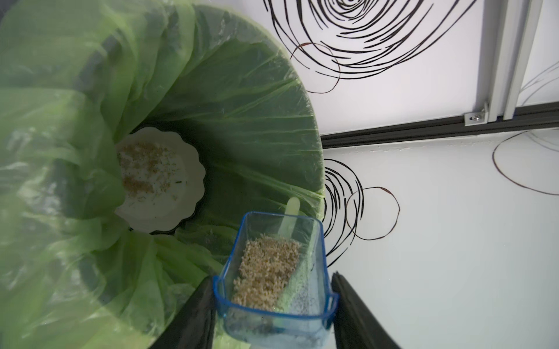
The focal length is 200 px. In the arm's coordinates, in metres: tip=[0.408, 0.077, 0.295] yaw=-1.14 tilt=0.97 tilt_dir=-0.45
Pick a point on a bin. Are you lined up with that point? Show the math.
Bin: at (241, 90)
Going straight down, the gripper lands at: (275, 285)
Offset right in the picture ~ 0.041 m, ignoring height (the point only appears left of the landing spot because of the viewpoint)
Offset up in the picture ~ 0.134 m
Picture right, in the arm's axes = (cos(yaw), sin(yaw)) = (cos(-1.14), sin(-1.14)) = (0.418, -0.909)
Picture up, in the arm's axes = (-sin(yaw), cos(yaw)) = (0.909, 0.418)
Move = offset right * picture right + offset up * picture up = 0.041 * (0.418, -0.909) + 0.134 * (0.909, 0.418) = (0.139, 0.019) m
Goal = tip + move = (0.408, 0.077) + (0.139, 0.019) = (0.547, 0.096) m
Distance to move = sqrt(0.139**2 + 0.019**2) = 0.140 m
Lined up (within 0.02 m)? 0.140 >= 0.02, so no
